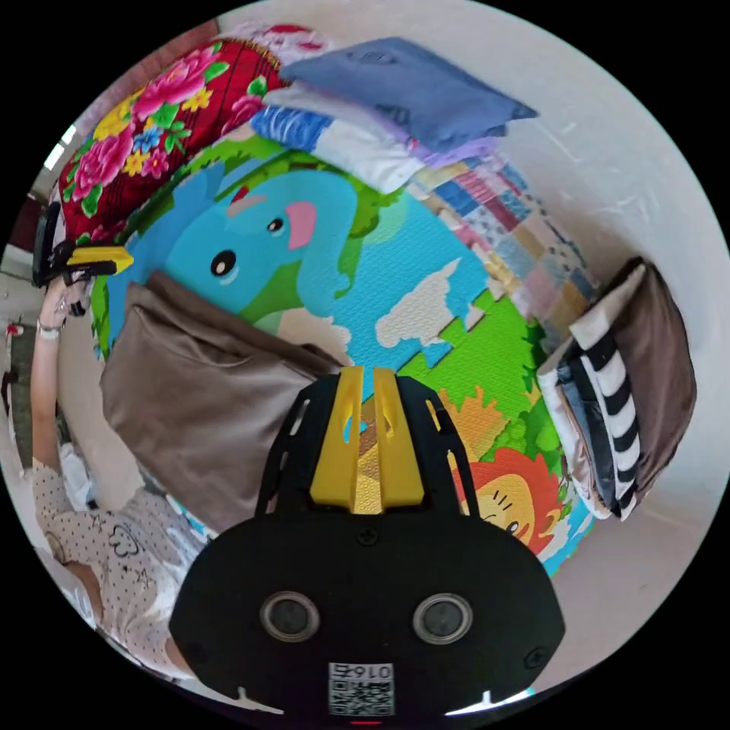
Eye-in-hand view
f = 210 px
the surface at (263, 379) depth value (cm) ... 25.4
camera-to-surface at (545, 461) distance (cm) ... 27.9
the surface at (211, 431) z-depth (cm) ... 24.3
